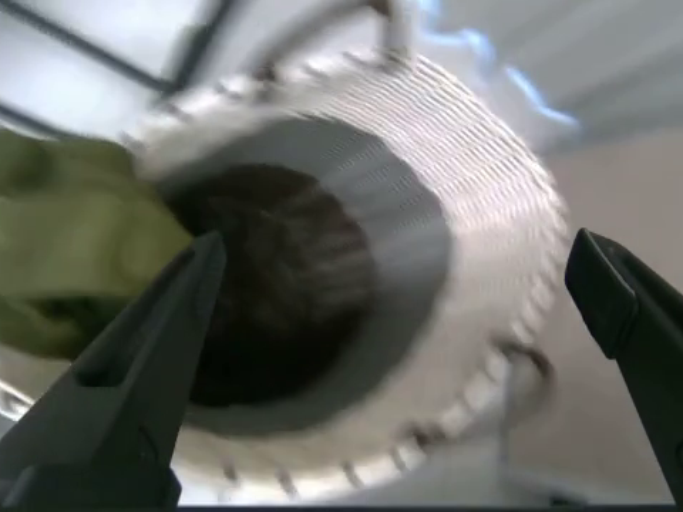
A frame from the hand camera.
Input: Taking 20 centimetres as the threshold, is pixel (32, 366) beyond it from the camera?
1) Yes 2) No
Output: 1
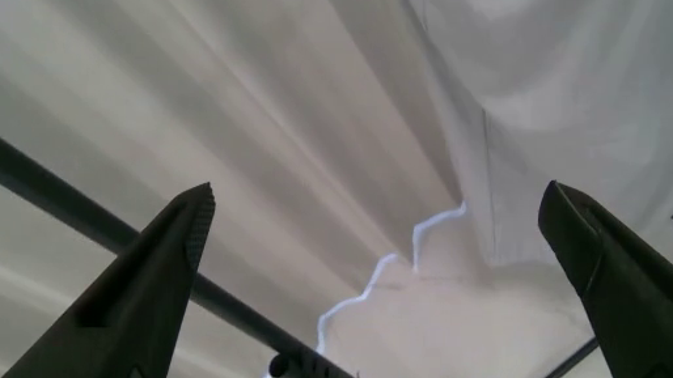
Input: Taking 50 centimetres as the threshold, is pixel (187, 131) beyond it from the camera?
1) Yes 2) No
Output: 1
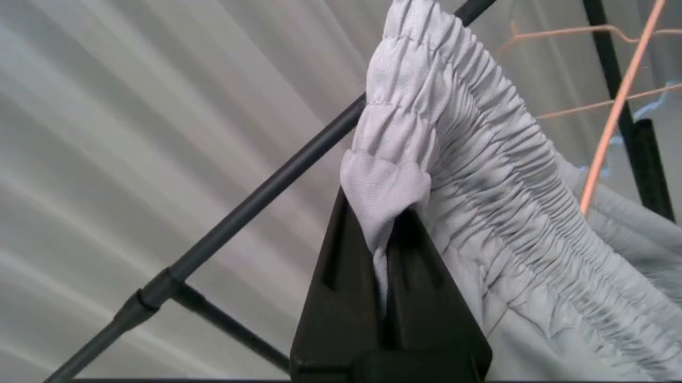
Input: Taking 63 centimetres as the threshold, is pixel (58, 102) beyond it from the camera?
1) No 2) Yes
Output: 2
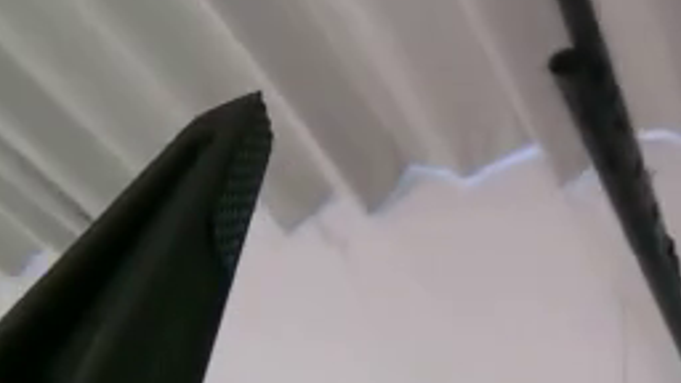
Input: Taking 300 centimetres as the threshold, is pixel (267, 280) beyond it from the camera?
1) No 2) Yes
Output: 1
